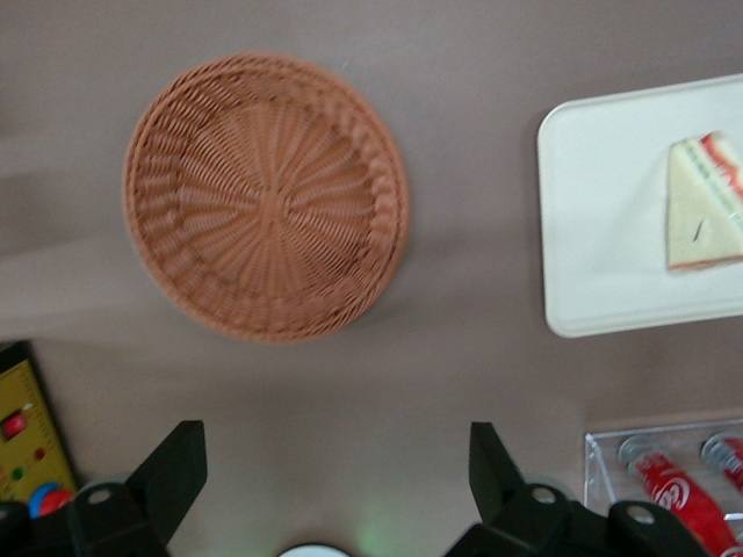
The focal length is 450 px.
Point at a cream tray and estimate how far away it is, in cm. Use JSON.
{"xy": [604, 209], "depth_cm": 50.3}
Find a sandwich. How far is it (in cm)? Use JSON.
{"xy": [704, 203], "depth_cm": 49.9}
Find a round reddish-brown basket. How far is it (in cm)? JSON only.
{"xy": [267, 196], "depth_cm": 49.4}
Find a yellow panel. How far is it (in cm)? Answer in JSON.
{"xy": [27, 433], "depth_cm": 54.3}
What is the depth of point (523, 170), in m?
0.494
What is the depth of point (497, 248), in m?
0.520
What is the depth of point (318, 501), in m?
0.630
